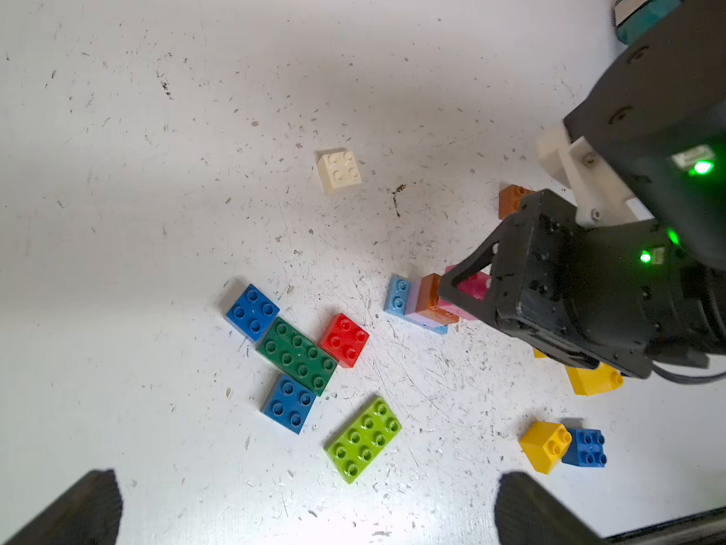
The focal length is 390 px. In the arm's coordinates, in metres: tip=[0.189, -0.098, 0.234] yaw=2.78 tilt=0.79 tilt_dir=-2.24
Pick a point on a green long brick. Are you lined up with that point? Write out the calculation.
Green long brick: pixel (288, 349)
Where the gripper would land if lowered straight down: (221, 422)
Error right in the picture ≈ 0.050 m
Error up in the picture ≈ 0.051 m
Picture right, in the arm's axes = (cos(yaw), sin(yaw)) = (cos(2.78), sin(2.78)) = (-0.935, 0.354)
Picture up, in the arm's axes = (-sin(yaw), cos(yaw)) = (-0.354, -0.935)
Move = error right × picture right + error up × picture up = 0.050 × (-0.935, 0.354) + 0.051 × (-0.354, -0.935) = (-0.065, -0.030) m
Target = tip + move = (0.189, -0.098) + (-0.065, -0.030) = (0.124, -0.128) m
Length of the move = √((-0.065)² + (-0.030)²) = 0.072 m
Lined up (within 0.02 m)? 0.072 ≥ 0.02, so no
